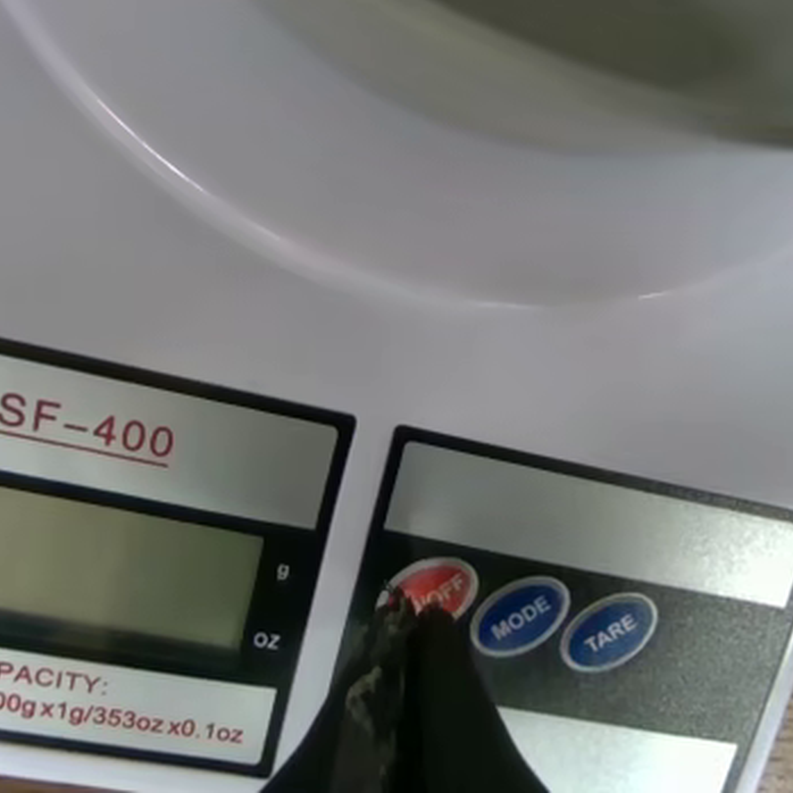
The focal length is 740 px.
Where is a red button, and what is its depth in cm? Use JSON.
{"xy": [437, 580], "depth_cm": 10.7}
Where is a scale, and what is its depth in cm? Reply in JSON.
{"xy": [155, 419], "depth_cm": 9.8}
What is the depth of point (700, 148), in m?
0.10
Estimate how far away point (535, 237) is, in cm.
10.0
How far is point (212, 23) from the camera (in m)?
0.09
